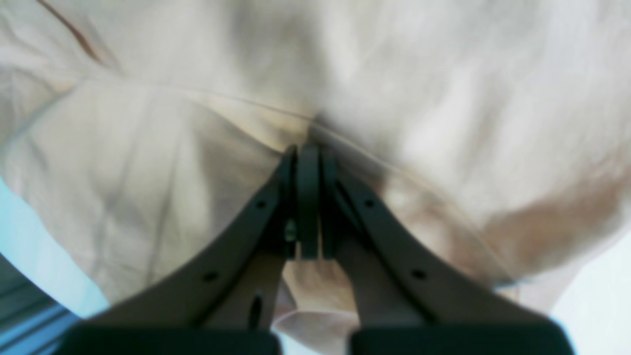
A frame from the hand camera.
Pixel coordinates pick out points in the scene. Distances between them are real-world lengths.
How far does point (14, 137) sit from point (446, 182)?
Approx. 23.5 cm.
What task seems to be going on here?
Handling fabric, maybe folding or picking it up
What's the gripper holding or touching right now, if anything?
Its black jaws are at a rumpled beige-grey cloth and look to be touching or pinching it.
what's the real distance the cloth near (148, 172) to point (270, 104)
Approx. 8.0 cm.
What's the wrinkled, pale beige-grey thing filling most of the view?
A piece of cloth
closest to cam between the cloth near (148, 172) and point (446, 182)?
Point (446, 182).
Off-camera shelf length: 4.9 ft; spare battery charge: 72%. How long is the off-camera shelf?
4.9 ft
